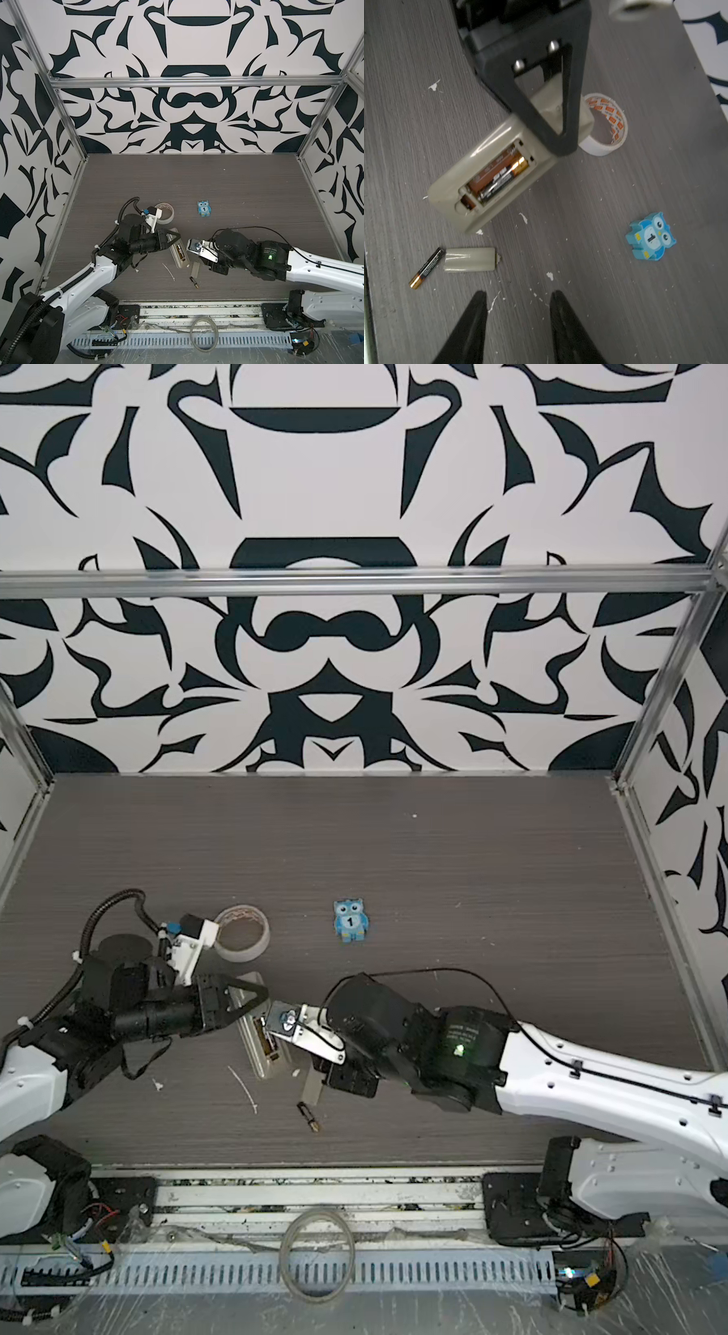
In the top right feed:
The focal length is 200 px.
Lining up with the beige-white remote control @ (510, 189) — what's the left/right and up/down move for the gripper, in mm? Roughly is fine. left 6 millimeters / up 16 millimeters
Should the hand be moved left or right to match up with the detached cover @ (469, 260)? left
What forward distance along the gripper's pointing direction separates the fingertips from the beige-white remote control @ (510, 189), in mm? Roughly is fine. approximately 73 millimeters
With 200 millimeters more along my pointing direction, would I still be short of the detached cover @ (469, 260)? no
